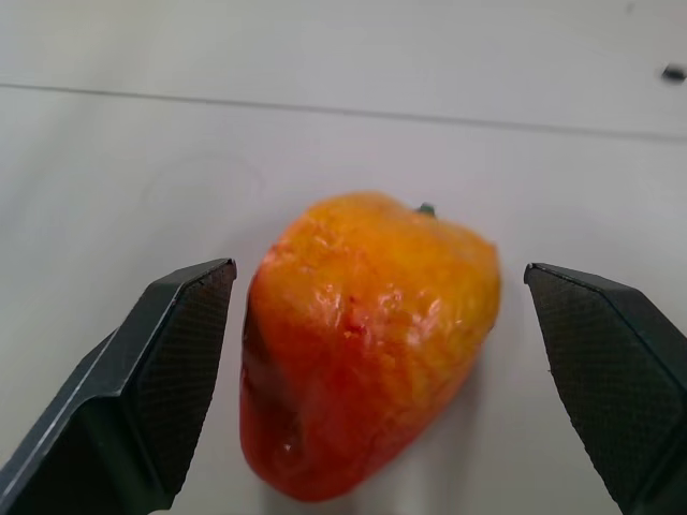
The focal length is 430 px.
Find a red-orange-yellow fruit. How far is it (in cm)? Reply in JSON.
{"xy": [370, 343], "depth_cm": 7.7}
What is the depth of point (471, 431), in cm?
10.1
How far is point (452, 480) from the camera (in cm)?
9.9
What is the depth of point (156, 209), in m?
0.152
